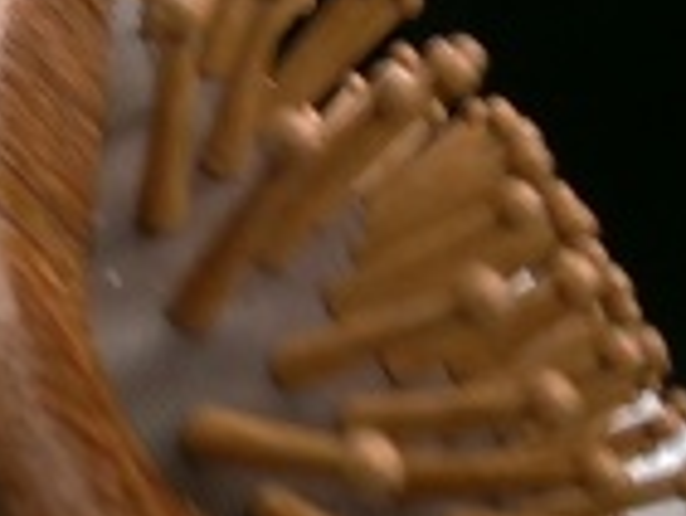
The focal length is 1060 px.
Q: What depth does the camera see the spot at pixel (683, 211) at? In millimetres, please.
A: That's 1365 millimetres.
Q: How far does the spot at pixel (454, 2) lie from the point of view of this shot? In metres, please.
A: Somewhere near 1.577 metres.
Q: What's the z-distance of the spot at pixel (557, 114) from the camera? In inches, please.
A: The camera is 58.1 inches from the spot at pixel (557, 114).
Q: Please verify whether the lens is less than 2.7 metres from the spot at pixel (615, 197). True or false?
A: True
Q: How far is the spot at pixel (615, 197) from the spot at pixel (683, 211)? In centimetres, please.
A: Somewhere around 9.8 centimetres.
